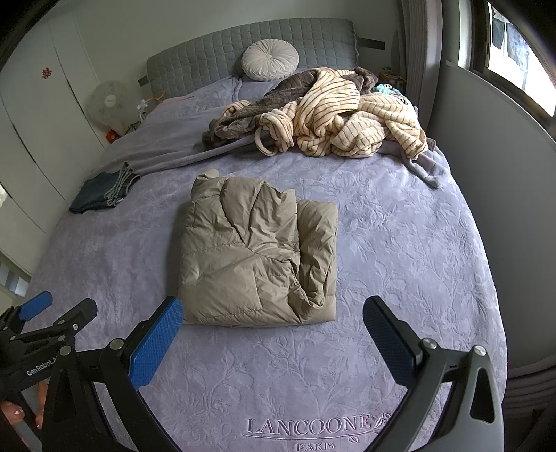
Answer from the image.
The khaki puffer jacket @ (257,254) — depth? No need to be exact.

Roughly 0.35 metres from the viewpoint.

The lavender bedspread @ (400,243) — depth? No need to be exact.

Roughly 0.41 metres from the viewpoint.

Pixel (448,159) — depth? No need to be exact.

Roughly 0.93 metres from the viewpoint.

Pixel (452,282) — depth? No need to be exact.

Roughly 0.33 metres from the viewpoint.

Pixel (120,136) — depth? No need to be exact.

Roughly 1.68 metres from the viewpoint.

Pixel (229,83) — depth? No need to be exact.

Roughly 1.17 metres from the viewpoint.

